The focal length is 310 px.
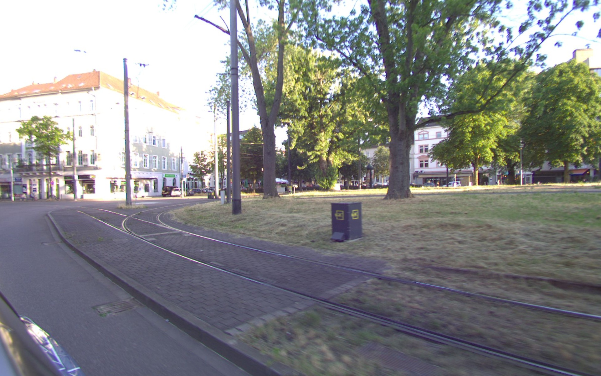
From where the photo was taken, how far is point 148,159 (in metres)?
59.5

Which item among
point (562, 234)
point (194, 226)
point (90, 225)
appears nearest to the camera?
point (562, 234)

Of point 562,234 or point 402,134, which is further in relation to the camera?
point 402,134

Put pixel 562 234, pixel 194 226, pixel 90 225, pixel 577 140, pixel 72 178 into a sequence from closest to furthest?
pixel 562 234 → pixel 194 226 → pixel 90 225 → pixel 577 140 → pixel 72 178

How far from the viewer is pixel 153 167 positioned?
61063 mm

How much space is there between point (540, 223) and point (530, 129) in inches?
1649

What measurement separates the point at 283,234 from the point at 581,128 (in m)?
41.5

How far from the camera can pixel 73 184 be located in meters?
45.3

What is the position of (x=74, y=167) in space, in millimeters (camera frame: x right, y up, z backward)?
(-32213, 2711, -45322)

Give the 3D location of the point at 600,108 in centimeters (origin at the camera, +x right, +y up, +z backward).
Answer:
(3485, 868, -3576)

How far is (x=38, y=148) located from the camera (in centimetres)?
4423

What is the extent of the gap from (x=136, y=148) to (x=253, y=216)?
172 feet

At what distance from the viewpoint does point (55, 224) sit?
1375 cm

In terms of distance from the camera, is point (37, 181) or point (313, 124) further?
point (37, 181)

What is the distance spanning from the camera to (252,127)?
54054 millimetres

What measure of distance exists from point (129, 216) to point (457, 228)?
1703 centimetres

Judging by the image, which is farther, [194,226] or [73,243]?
[194,226]

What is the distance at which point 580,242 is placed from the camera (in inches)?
216

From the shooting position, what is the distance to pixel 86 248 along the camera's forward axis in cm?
788

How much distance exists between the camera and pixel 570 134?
35.0m

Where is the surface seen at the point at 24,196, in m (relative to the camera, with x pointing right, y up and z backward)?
(-41.73, -1.39, -48.02)

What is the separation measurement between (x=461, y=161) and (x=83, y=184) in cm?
5690

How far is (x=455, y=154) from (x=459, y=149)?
2.81 m
